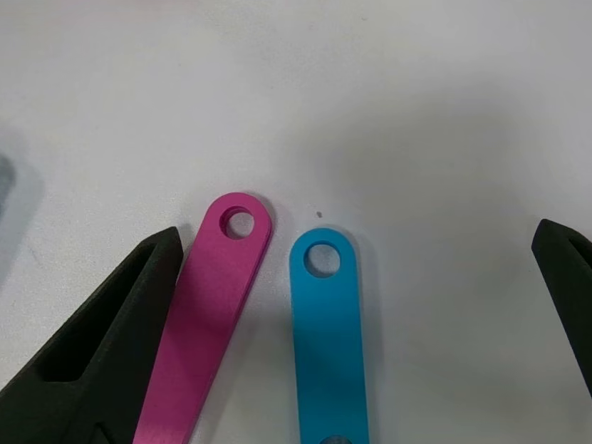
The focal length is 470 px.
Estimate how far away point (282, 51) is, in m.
0.14
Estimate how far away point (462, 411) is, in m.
0.13
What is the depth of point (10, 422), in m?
0.07
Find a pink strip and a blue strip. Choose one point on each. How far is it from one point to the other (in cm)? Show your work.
Pink strip: at (218, 274), depth ≈ 12.3 cm
Blue strip: at (325, 296), depth ≈ 12.2 cm
Gap in the image plane ≈ 2.9 cm
Depth gap = 12.3 - 12.2 = 0.1 cm
Total distance = √(gap in the image plane² + depth gap²) = √(2.9² + 0.1²) = 2.9 cm
